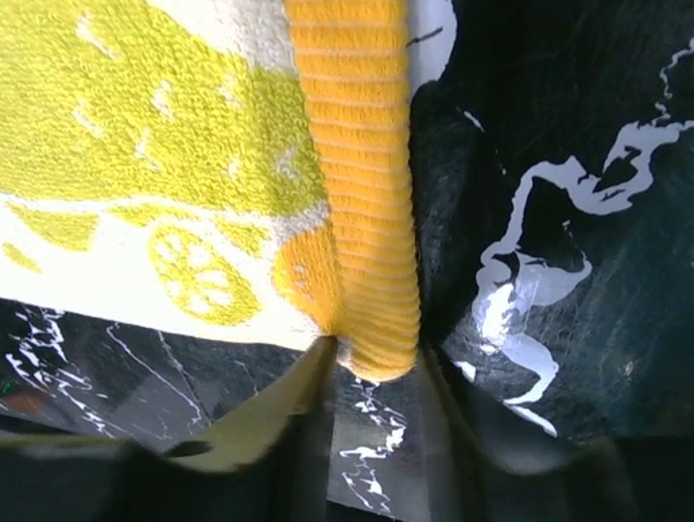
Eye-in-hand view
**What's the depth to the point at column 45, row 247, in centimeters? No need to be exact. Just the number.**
15

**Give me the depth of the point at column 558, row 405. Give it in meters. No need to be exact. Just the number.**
0.15

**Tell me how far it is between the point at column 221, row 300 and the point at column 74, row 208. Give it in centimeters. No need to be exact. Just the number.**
4

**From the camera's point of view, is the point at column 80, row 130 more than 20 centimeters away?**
no

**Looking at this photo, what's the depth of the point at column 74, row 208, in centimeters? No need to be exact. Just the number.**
14

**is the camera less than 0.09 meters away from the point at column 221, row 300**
no

